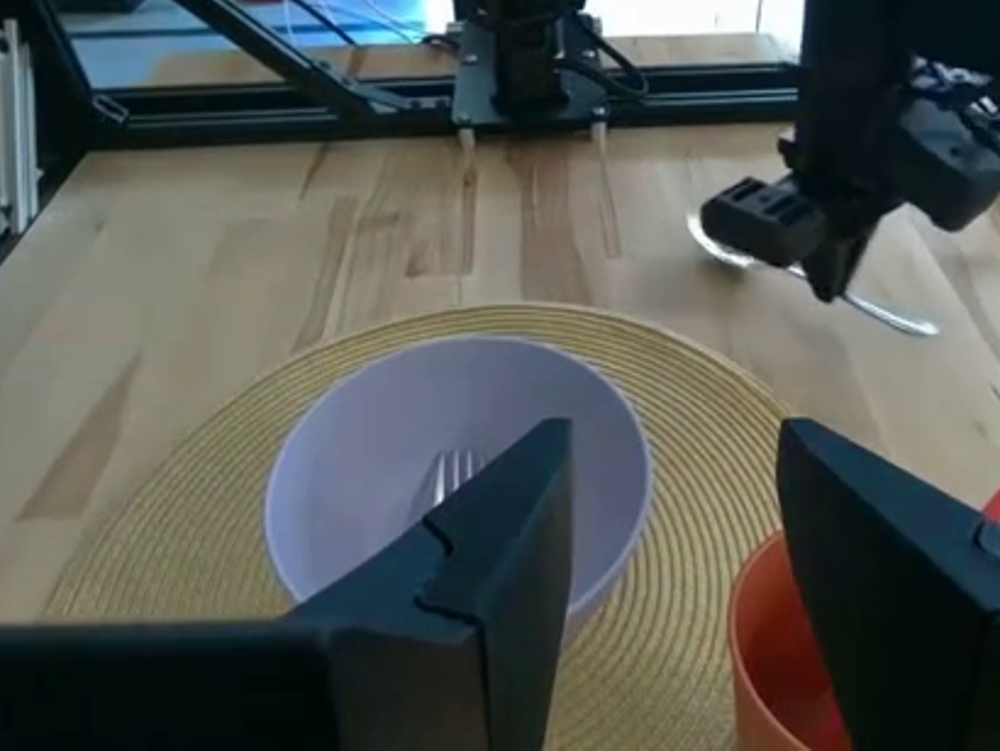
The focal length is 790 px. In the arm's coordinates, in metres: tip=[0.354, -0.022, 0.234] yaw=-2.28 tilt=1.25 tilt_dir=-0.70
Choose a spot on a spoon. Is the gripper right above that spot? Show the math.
Spoon: at (891, 318)
Where the gripper would land: below the picture
Error right in the picture ≈ 0.153 m
Error up in the picture ≈ 0.298 m
Picture right, in the arm's axes = (cos(yaw), sin(yaw)) = (cos(-2.28), sin(-2.28)) = (-0.651, -0.759)
Picture up, in the arm's axes = (-sin(yaw), cos(yaw)) = (0.759, -0.651)
Move = error right × picture right + error up × picture up = 0.153 × (-0.651, -0.759) + 0.298 × (0.759, -0.651) = (0.127, -0.310) m
Target = tip + move = (0.354, -0.022) + (0.127, -0.310) = (0.481, -0.332) m
Distance to move = √(0.127² + (-0.310)²) = 0.335 m
Lined up (within 0.02 m)? 0.335 ≥ 0.02, so no
